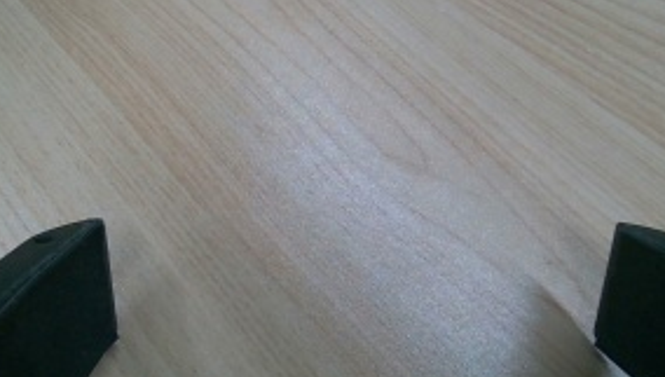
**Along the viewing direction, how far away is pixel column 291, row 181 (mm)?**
The camera is 114 mm from pixel column 291, row 181.

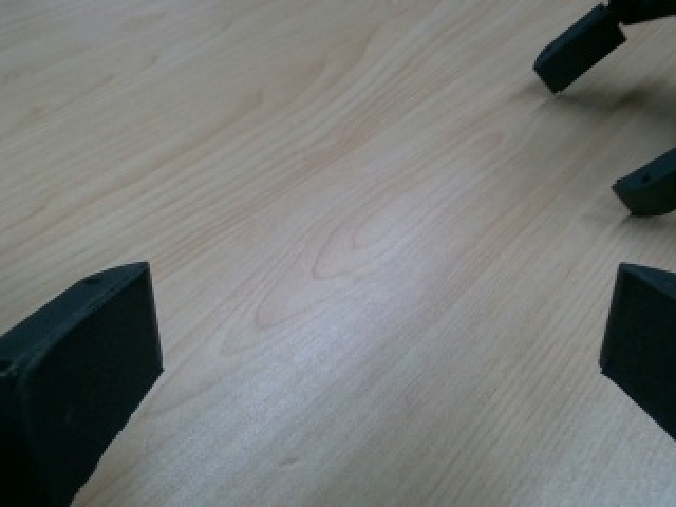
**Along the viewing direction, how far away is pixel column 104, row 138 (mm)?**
The camera is 251 mm from pixel column 104, row 138.

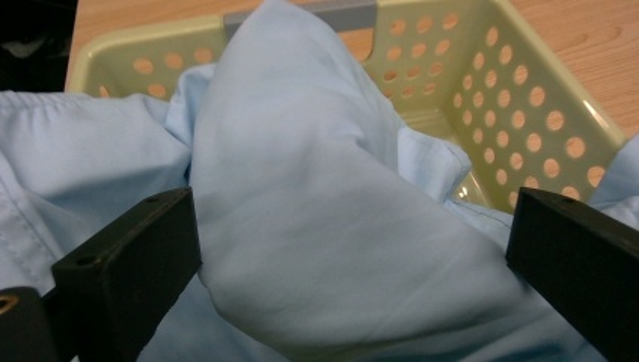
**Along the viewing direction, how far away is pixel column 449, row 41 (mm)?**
The camera is 189 mm from pixel column 449, row 41.

